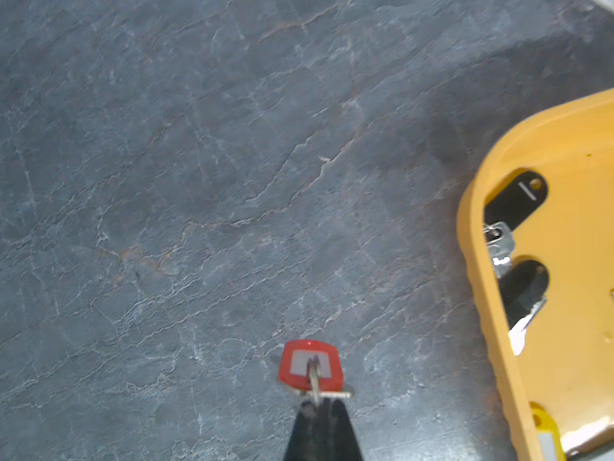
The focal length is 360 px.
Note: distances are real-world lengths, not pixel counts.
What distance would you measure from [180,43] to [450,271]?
0.237 m

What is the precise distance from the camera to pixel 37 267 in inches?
10.32

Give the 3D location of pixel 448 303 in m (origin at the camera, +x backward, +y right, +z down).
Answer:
(-0.224, 0.090, 0.043)

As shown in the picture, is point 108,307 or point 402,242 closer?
point 402,242

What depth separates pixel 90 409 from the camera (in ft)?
0.833

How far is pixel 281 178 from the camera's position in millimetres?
241

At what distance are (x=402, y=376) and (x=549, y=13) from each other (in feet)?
0.786

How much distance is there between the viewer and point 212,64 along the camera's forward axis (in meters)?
0.249

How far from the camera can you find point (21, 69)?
269mm

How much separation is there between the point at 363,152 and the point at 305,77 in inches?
2.50

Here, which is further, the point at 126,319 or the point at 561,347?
the point at 126,319

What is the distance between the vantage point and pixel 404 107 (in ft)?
0.758

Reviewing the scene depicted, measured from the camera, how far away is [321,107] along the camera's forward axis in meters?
0.238

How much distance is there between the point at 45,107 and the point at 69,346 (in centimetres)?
16.2

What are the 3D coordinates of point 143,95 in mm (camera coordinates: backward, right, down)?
(-255, -117, -90)

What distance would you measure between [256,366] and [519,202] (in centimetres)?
19.4

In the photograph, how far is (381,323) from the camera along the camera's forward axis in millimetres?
229

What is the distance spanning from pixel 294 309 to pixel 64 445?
18.2cm

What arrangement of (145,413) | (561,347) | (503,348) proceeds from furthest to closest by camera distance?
1. (145,413)
2. (561,347)
3. (503,348)

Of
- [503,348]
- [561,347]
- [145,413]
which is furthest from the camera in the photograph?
[145,413]

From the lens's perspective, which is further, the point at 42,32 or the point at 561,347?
the point at 42,32

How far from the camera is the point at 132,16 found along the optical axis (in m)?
0.258

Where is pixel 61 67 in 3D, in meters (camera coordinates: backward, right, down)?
(-0.264, -0.181, -0.113)
